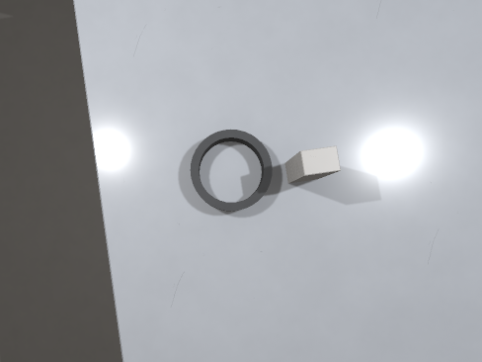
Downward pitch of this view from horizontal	84 degrees
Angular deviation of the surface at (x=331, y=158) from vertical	90 degrees
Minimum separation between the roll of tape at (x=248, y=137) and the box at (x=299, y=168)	0.8 inches
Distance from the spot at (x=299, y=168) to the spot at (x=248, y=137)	3.2 inches
